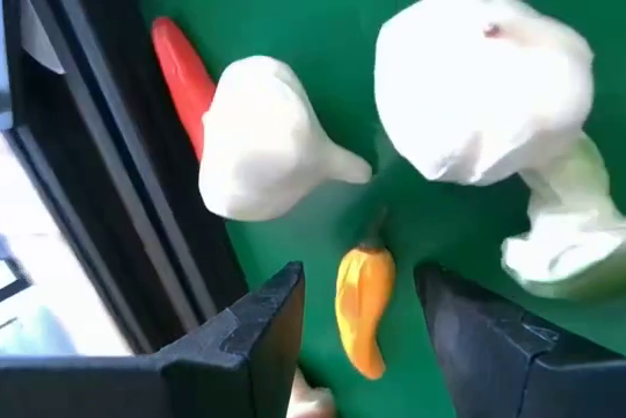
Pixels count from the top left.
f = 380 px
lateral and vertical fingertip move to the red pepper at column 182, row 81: 0.051 meters to the left, 0.054 meters up
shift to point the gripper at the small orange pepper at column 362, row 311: 0.001 meters to the left, 0.010 meters down
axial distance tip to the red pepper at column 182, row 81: 0.012 meters
